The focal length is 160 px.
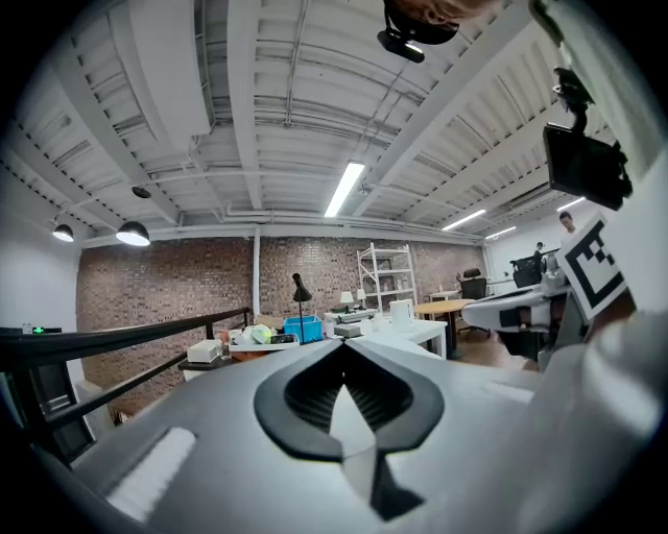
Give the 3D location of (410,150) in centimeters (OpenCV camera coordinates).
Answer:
(87.6, -137.4, 158.8)

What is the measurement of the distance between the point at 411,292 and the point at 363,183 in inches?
115.72

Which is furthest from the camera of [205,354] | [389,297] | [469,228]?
[469,228]

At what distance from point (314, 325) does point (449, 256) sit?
5.27 metres

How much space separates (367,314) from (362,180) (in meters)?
2.31

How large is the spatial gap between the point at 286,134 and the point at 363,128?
37.51 inches

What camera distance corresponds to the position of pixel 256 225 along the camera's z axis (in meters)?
2.88

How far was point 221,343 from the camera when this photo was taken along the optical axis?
2.714 ft

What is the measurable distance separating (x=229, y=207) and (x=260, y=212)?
601 millimetres

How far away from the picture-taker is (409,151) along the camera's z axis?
1.61m

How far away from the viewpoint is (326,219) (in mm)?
3090

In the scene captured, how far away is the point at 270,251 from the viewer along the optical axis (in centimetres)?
301.0

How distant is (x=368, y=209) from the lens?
138.21 inches

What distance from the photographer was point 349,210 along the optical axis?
3268 millimetres

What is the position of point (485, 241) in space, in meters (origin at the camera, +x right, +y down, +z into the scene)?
(5.451, -0.810, 4.578)

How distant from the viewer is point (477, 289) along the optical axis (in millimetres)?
2387

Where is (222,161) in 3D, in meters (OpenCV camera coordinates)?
(-1.614, -1.429, 1.683)

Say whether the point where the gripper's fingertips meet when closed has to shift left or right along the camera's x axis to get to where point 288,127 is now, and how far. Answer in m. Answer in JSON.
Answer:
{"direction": "left", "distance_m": 0.598}

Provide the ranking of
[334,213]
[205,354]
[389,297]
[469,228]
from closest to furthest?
[205,354], [334,213], [389,297], [469,228]

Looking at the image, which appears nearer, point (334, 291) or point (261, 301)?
point (261, 301)

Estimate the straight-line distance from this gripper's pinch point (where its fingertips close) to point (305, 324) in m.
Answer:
1.14

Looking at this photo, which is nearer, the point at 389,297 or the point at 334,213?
the point at 334,213

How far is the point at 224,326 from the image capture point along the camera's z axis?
2.42 meters

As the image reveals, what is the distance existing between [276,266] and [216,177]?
1877mm

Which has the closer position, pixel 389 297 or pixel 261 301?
pixel 261 301

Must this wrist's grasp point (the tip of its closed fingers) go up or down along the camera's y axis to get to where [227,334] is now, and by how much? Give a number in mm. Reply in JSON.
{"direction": "down", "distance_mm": 450}

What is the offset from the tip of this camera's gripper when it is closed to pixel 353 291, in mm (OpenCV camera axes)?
(308, 554, 3237)
